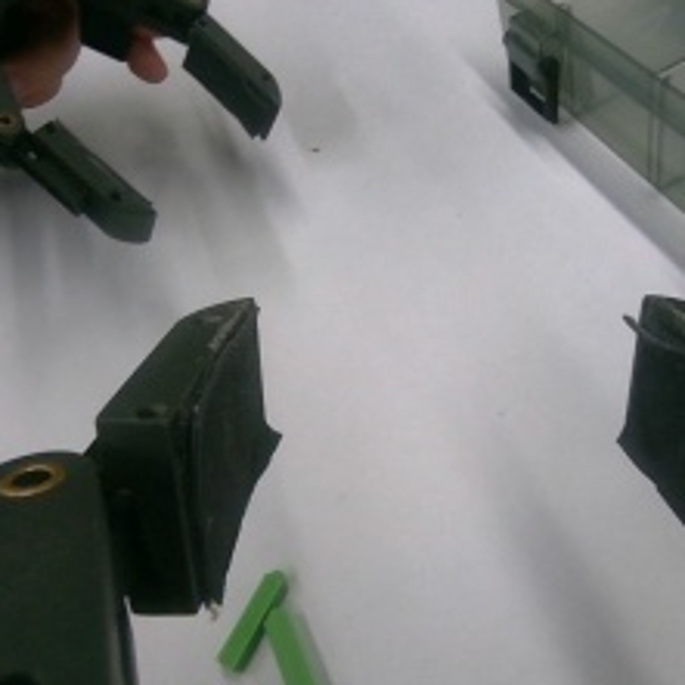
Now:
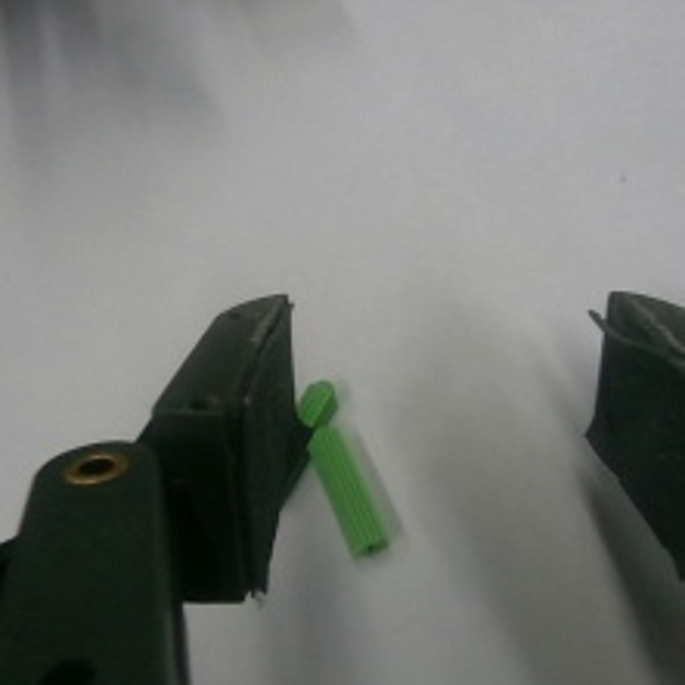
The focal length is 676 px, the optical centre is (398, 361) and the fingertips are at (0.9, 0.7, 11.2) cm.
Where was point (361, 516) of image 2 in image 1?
[303, 682]
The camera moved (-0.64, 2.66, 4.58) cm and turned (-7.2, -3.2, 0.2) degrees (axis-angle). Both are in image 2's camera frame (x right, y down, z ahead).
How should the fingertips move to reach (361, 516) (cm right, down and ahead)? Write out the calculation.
Match in image 1: (303, 682)
Lens distortion: small
Without the rotation = (303, 682) rotated by (7.2, 3.2, -0.2) degrees = (346, 582)
Shift in y = 582 - 516 = 66 px
Pixels from centre = 582 - 361 = 221 px
Depth = (focal length * move down - pixels from centre * move ahead) / shift = (676 * 2.66 - 221 * 4.58) / 66 = (1798.16 - 1012.18) / 66 = 785.98 / 66 = 11.9 cm
Right of the camera = (x - centre x) * depth / focal length = (361 - 398) * 11.9 / 676 = -0.7 cm
Down from the camera = (y - centre y) * depth / focal length = (516 - 361) * 11.9 / 676 = 2.7 cm
Offset = (right, down, depth) - fingertips = (-0.7, 2.7, 11.9) - (0.9, 0.7, 11.2) = (-1.6, 2.0, 0.7) cm
Would closing now pinch that exact spot? no
